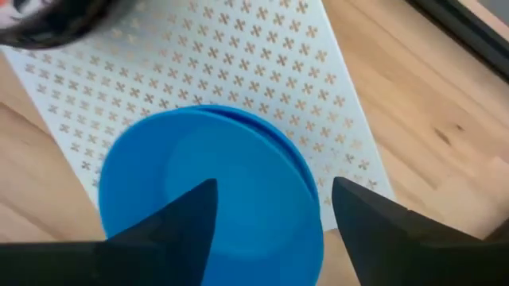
How far ahead of your fingertips is the blue bowl located at (188, 145), counting only the way the gripper faces?
[A] 51mm
[B] 102mm
Answer: [A] 51mm
Is the blue bowl located at (188, 145) rightward of where the gripper currently is?
[A] Yes
[B] No
Answer: [B] No
